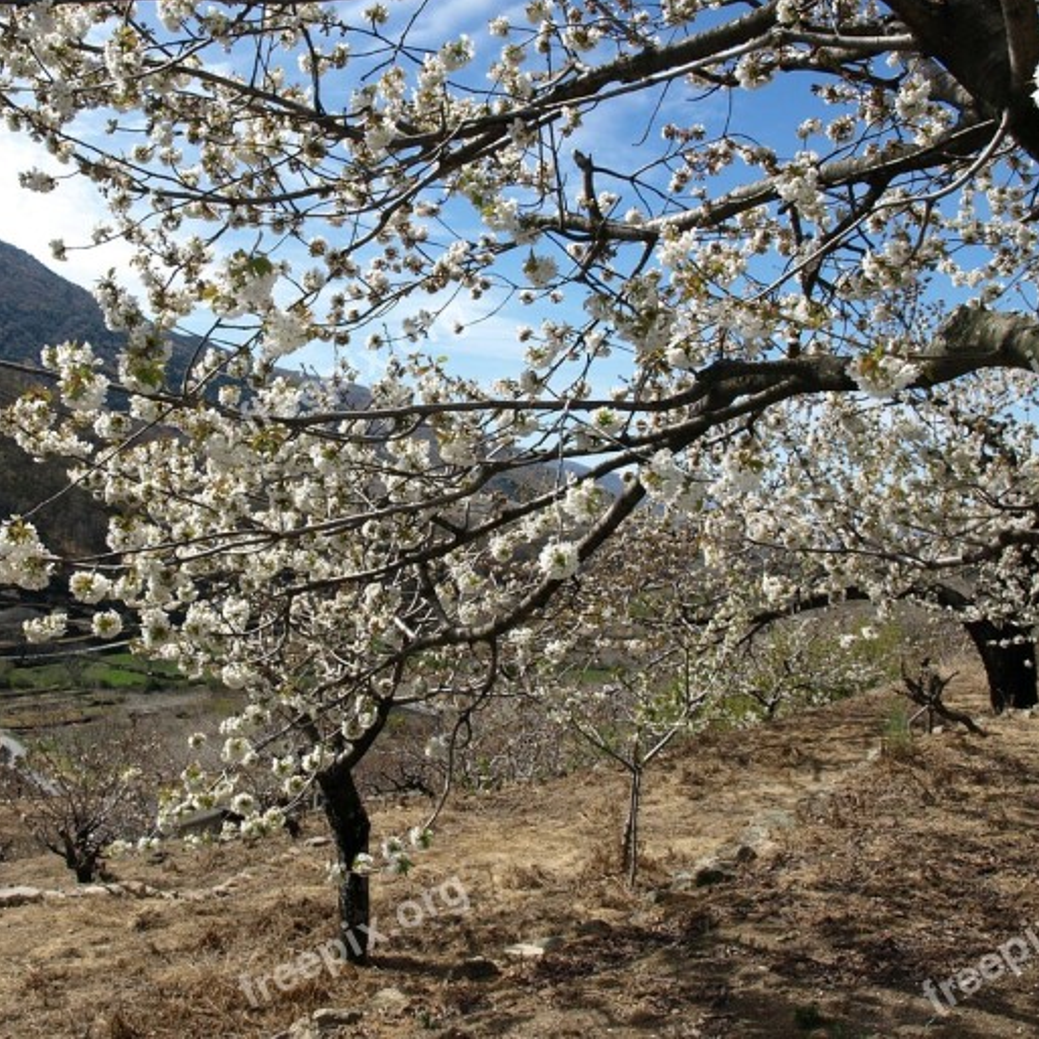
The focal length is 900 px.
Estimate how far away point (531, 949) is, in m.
6.82
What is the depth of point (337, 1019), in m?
5.99
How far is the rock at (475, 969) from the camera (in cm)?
663.3
